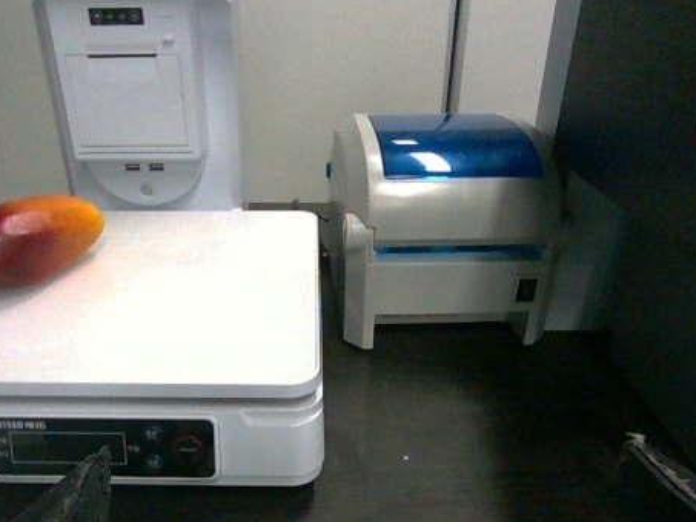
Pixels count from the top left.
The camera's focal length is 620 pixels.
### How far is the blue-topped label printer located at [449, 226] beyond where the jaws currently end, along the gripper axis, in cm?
38.4 cm.

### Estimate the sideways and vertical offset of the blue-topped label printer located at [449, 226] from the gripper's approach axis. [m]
0.104 m to the right / 0.104 m down.

